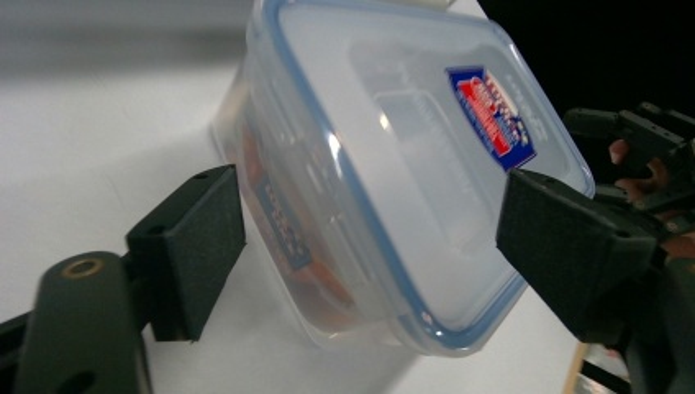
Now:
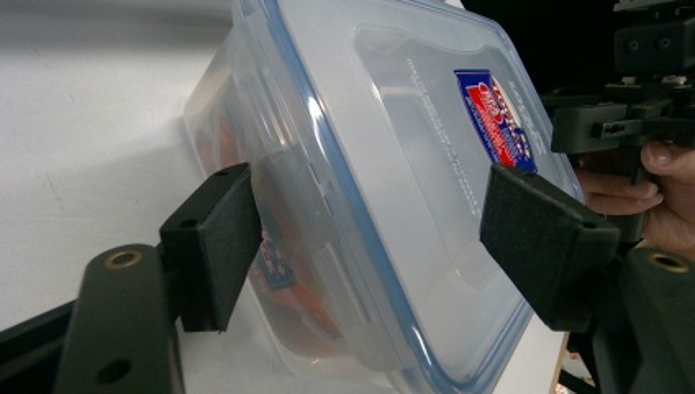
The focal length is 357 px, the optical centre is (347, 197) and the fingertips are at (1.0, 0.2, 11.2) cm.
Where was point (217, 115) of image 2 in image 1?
[239, 124]
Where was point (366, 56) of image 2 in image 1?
[360, 65]
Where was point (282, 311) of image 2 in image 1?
[304, 288]
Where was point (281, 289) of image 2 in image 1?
[301, 268]
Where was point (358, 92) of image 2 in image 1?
[354, 97]
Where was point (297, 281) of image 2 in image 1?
[314, 259]
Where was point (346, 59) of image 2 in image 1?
[342, 69]
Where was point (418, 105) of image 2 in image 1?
[411, 104]
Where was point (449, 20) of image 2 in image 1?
[441, 24]
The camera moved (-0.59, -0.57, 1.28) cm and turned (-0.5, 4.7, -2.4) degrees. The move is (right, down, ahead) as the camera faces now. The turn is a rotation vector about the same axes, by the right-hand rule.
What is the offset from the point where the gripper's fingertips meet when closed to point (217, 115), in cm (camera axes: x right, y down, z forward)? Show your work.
In image 1: (239, 124)
Lens distortion: small
Without the rotation = (239, 124) rotated by (0.5, -4.7, 2.4) degrees = (209, 113)
Shift in x = 209 - 217 = -8 px, too small to triangulate
Depth ≈ 10.3 cm
Right of the camera = (x - centre x) · depth / focal length = (217 - 347) · 10.3 / 357 = -3.8 cm
Down from the camera = (y - centre y) · depth / focal length = (115 - 197) · 10.3 / 357 = -2.4 cm
From the fingertips = (right, down, depth) - fingertips = (-3.8, -2.4, 10.3) - (1.0, 0.2, 11.2) = (-4.8, -2.6, -0.9) cm
Between the fingers? no
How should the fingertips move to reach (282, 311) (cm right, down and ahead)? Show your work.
In image 1: (304, 288)
Lens distortion: small
Without the rotation = (304, 288) rotated by (0.5, -4.7, 2.4) degrees = (270, 283)
Shift in y = 283 - 311 = -28 px
Pixels from centre = 283 - 197 = 86 px
Depth = (focal length · move down - pixels from centre · move ahead) / shift = (357 · (-0.57) - 86 · 1.28) / (-28) = (-203.49 - 110.08) / (-28) = -313.57 / (-28) = 11.2 cm
Right of the camera = (x - centre x) · depth / focal length = (282 - 347) · 11.2 / 357 = -2.0 cm
Down from the camera = (y - centre y) · depth / focal length = (311 - 197) · 11.2 / 357 = 3.6 cm
From the fingertips = (right, down, depth) - fingertips = (-2.0, 3.6, 11.2) - (1.0, 0.2, 11.2) = (-3.0, 3.4, 0.0) cm
Between the fingers? no
